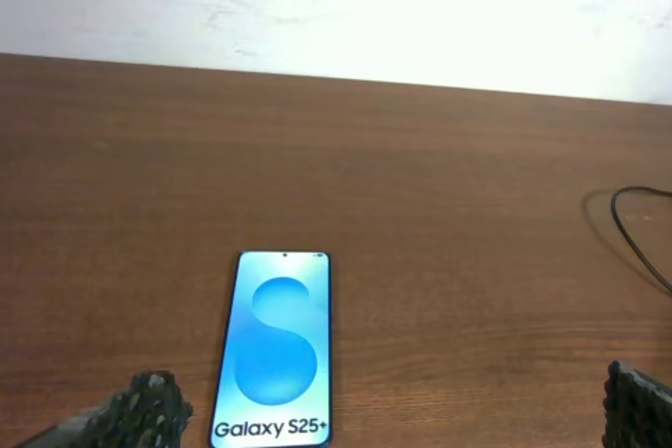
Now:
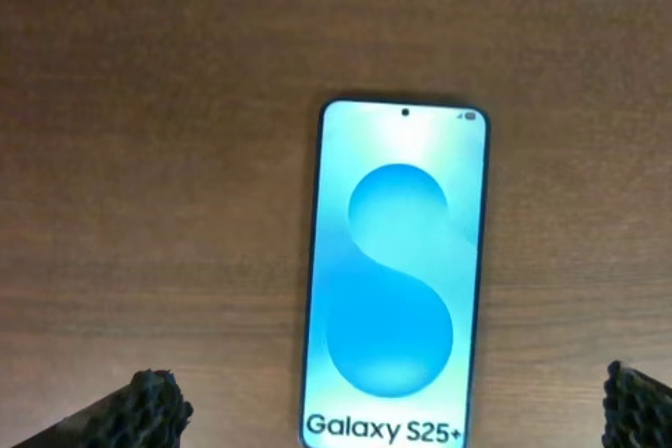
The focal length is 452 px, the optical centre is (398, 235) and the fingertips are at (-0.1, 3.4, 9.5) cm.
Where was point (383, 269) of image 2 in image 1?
[272, 329]
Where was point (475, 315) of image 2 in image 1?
[330, 350]
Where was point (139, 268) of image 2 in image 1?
[106, 345]
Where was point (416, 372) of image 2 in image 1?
[294, 387]
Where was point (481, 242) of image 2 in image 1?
[330, 311]
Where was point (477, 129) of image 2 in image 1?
[323, 260]
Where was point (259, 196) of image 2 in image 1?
[196, 300]
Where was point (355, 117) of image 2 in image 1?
[257, 257]
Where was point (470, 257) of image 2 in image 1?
[324, 319]
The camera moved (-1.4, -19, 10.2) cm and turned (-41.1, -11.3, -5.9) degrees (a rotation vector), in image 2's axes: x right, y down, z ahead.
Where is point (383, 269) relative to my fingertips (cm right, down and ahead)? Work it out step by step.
Match in image 1: (272, 329)
Lens distortion: small
Corrected for the turn = (272, 329) rotated by (41.1, 11.3, 5.9) degrees = (367, -28)
Shift in y = -28 - 269 = -297 px
Pixels from centre = -28 - 235 = -263 px
Depth = (focal length × move down - pixels from centre × move ahead) / shift = (452 × (-19) - (-263) × 10.2) / (-297) = (-8588 - (-2682.6)) / (-297) = -5905.4 / (-297) = 19.9 cm
Right of the camera = (x - centre x) × depth / focal length = (383 - 398) × 19.9 / 452 = -0.7 cm
Down from the camera = (y - centre y) × depth / focal length = (269 - 235) × 19.9 / 452 = 1.5 cm
From the fingertips = (right, down, depth) - fingertips = (-0.7, 1.5, 19.9) - (-0.1, 3.4, 9.5) = (-0.6, -1.9, 10.4) cm
Between the fingers? no
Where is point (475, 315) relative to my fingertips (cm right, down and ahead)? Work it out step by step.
Match in image 1: (330, 350)
Lens distortion: small
Corrected for the turn = (330, 350) rotated by (41.1, 11.3, 5.9) degrees = (428, 3)
Shift in y = 3 - 315 = -312 px
Pixels from centre = 3 - 235 = -232 px
Depth = (focal length × move down - pixels from centre × move ahead) / shift = (452 × (-19) - (-232) × 10.2) / (-312) = (-8588 - (-2366.4)) / (-312) = -6221.6 / (-312) = 19.9 cm
Right of the camera = (x - centre x) × depth / focal length = (475 - 398) × 19.9 / 452 = 3.4 cm
Down from the camera = (y - centre y) × depth / focal length = (315 - 235) × 19.9 / 452 = 3.5 cm
From the fingertips = (right, down, depth) - fingertips = (3.4, 3.5, 19.9) - (-0.1, 3.4, 9.5) = (3.5, 0.1, 10.4) cm
Between the fingers? no
